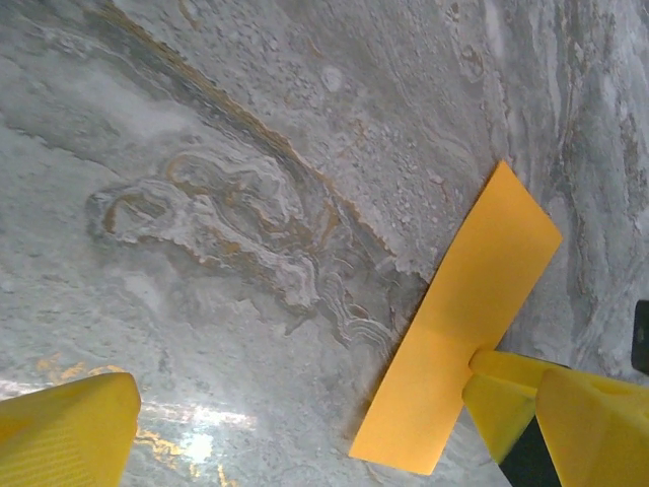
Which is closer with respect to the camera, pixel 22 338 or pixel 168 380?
pixel 22 338

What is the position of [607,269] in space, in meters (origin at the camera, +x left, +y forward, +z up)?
(-0.270, 0.381, -0.024)

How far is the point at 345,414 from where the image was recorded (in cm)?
22.2

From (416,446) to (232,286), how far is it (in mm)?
179

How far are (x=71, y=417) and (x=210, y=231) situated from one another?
0.092 m

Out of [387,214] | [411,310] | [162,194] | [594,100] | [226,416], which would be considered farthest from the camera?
[594,100]

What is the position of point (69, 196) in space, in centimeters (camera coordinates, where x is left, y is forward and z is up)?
(8.4, 12.8, 1.6)

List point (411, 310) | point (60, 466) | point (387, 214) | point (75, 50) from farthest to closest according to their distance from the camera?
1. point (411, 310)
2. point (387, 214)
3. point (75, 50)
4. point (60, 466)

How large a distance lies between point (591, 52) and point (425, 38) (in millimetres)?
169

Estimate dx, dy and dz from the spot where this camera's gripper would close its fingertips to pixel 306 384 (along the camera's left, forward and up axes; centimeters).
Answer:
(1.3, 10.8, -3.6)

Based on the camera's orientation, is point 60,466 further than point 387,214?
No

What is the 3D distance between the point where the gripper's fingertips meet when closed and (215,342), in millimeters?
90

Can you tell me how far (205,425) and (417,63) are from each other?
0.646 ft

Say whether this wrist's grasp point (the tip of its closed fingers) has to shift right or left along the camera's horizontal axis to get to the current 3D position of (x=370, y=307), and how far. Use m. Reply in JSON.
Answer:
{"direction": "right", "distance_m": 0.021}

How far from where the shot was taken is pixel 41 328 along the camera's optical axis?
13.1 centimetres

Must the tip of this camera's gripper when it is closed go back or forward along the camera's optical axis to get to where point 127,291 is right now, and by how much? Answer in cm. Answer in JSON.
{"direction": "forward", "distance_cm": 5.1}

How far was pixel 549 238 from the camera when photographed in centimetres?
30.3

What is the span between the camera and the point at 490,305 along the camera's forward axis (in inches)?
10.92

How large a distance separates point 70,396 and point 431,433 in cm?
24.6

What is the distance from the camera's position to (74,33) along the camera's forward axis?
12.0 centimetres

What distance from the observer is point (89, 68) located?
4.87 inches

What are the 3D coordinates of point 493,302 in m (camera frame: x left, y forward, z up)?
(-0.115, 0.279, -0.041)

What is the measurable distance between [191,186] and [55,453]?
10.0 centimetres

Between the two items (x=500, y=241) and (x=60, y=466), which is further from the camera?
(x=500, y=241)

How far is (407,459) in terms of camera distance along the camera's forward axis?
0.850 feet

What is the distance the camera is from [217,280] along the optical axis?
0.163 metres

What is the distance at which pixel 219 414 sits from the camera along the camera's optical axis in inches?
6.96
